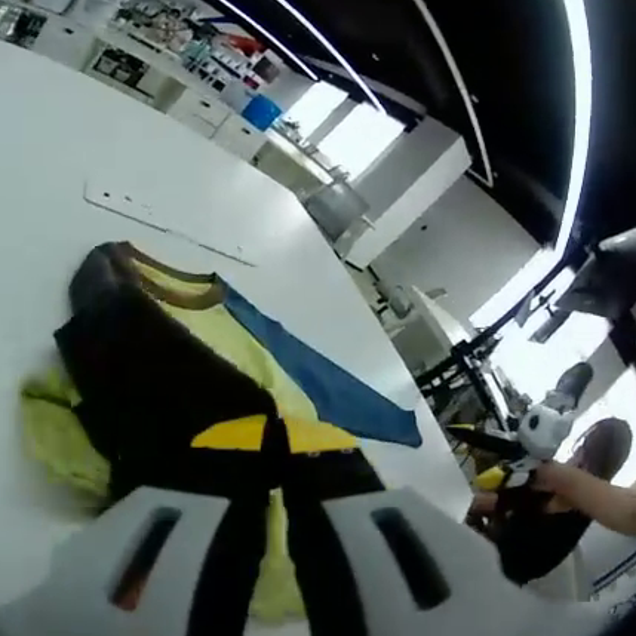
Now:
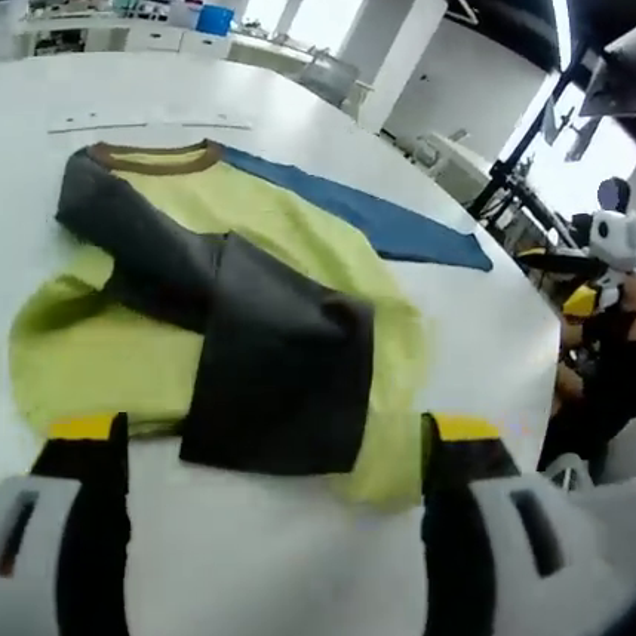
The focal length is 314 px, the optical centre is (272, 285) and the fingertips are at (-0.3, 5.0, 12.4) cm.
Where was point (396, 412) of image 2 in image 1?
[283, 568]
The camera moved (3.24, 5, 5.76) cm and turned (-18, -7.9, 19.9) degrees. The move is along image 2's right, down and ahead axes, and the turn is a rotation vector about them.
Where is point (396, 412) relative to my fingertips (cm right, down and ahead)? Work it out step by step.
Match in image 1: (283, 568)
Lens distortion: too large to triangulate
Depth ≈ 14.1 cm
Right of the camera ≈ 6.3 cm
Down from the camera ≈ 6.5 cm
From the fingertips = (right, down, depth) − fingertips = (6.3, 6.5, 14.1) − (-0.3, 5.0, 12.4) = (6.6, 1.5, 1.7) cm
Between the fingers? no
